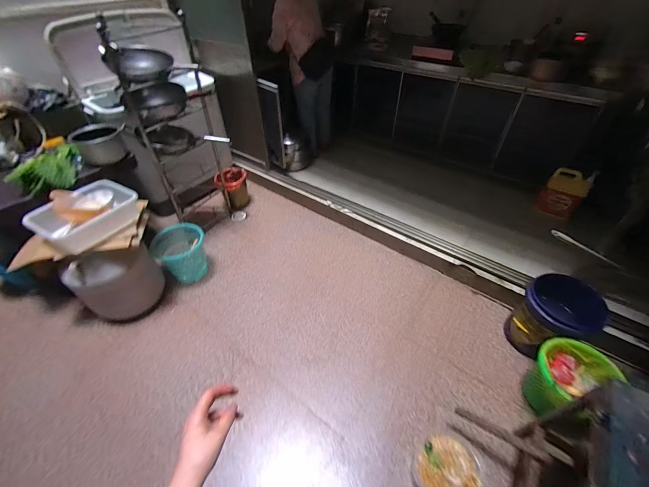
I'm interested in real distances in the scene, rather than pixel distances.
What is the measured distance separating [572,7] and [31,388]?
3.591 m

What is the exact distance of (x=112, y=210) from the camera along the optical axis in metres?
1.310

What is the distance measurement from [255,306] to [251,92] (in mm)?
1368

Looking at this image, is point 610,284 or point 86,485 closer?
point 86,485

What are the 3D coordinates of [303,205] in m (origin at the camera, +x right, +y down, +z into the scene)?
(-0.155, -0.283, 2.120)

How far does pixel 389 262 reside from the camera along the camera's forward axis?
5.930 ft

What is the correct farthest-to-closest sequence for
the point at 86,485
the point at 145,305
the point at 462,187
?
the point at 462,187 > the point at 145,305 > the point at 86,485

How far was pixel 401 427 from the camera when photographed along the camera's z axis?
1.208 metres

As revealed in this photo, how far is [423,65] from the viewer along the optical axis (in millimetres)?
1968

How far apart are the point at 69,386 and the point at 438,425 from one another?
1668mm

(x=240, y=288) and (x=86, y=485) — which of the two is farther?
(x=240, y=288)

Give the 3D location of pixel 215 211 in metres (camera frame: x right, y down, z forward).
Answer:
(-0.756, -0.224, 1.979)

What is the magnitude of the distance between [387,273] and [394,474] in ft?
3.187

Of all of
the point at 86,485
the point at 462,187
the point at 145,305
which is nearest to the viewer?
the point at 86,485

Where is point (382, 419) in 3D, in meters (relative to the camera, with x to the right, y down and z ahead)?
(0.252, 0.761, 1.234)

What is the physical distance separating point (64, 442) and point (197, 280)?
83.5cm

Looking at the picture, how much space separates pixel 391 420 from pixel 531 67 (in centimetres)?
212.6

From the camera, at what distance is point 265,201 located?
214.4 cm

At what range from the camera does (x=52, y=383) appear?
1.327m

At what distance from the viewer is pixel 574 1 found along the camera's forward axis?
5.673ft

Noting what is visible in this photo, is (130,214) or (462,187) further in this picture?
(462,187)

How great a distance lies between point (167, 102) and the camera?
5.017ft

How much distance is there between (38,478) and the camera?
110.5cm
